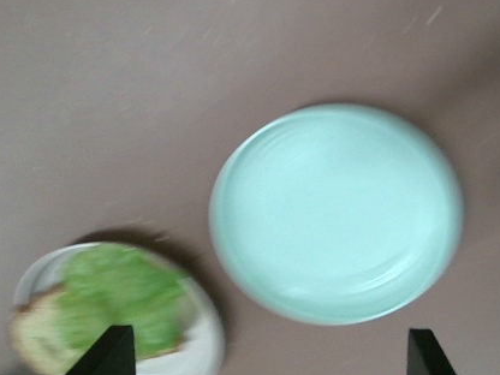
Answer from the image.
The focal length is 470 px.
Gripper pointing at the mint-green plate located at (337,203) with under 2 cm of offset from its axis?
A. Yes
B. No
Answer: B.
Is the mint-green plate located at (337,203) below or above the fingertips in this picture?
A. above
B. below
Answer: A.
